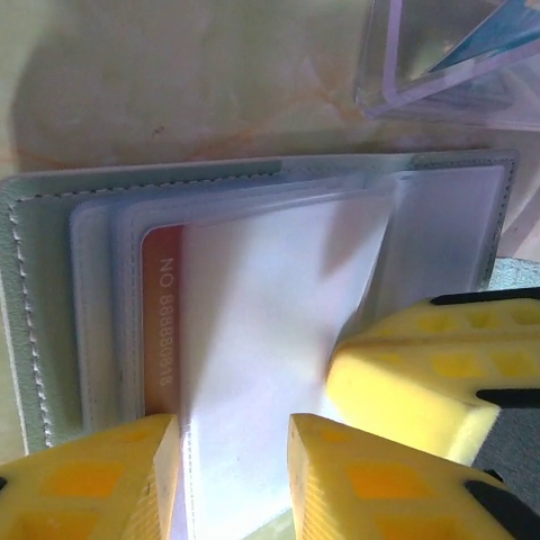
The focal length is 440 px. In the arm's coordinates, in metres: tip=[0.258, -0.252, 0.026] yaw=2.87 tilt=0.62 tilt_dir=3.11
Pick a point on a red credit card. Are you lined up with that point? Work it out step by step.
Red credit card: at (160, 246)
Spot straight below the gripper: (222, 399)
Offset right in the image ≈ -0.014 m
Offset up in the image ≈ 0.038 m
Image right, in the arm's axes = (cos(yaw), sin(yaw)) = (cos(2.87), sin(2.87)) = (-0.963, 0.268)
Image up, in the arm's axes = (-sin(yaw), cos(yaw)) = (-0.268, -0.963)
Move = offset right · image right + offset up · image up = -0.014 · (-0.963, 0.268) + 0.038 · (-0.268, -0.963) = (0.003, -0.040) m
Goal = tip + move = (0.258, -0.252) + (0.003, -0.040) = (0.261, -0.292) m
Length of the move = √(0.003² + (-0.040)²) = 0.040 m
Lined up (within 0.02 m)? 0.040 ≥ 0.02, so no
